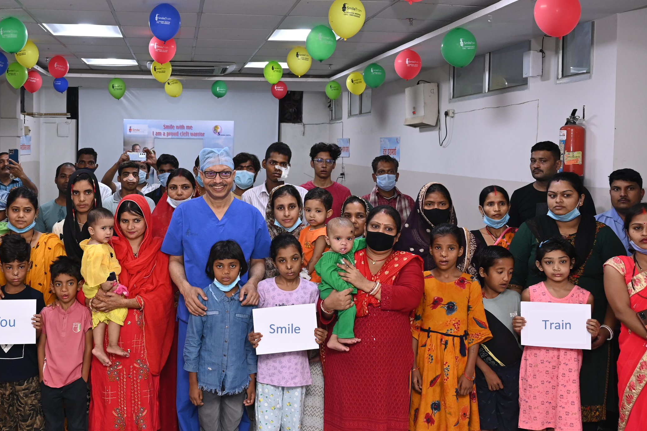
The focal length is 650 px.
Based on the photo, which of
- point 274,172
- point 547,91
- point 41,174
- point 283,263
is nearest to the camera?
point 283,263

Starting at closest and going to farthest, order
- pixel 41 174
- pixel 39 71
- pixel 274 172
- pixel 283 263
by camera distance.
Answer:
pixel 283 263
pixel 274 172
pixel 39 71
pixel 41 174

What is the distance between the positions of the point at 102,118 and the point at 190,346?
974cm

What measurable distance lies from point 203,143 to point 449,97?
5.51 meters

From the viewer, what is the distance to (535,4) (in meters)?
4.66

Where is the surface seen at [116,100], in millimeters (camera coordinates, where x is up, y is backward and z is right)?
(2150, -11613, -3857)

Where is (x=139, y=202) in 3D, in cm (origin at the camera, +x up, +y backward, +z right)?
(6, -312, -91)

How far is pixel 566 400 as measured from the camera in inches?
121

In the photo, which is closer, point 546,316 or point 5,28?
point 546,316

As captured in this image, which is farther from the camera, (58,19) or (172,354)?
(58,19)

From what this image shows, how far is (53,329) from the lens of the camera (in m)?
2.88

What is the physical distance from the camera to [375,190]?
5148mm

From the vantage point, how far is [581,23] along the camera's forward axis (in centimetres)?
523

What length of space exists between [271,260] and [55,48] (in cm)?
570

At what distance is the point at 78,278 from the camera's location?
9.48ft

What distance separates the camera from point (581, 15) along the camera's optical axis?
4.92 metres

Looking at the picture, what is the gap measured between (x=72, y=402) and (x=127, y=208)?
36.4 inches

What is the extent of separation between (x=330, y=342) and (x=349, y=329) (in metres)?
0.11

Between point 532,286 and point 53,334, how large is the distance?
2173mm

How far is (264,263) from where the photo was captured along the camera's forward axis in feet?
9.84

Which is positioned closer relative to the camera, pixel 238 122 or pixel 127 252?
pixel 127 252

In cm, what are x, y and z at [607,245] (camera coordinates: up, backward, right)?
(-14, -352, 139)

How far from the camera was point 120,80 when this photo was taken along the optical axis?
32.1ft
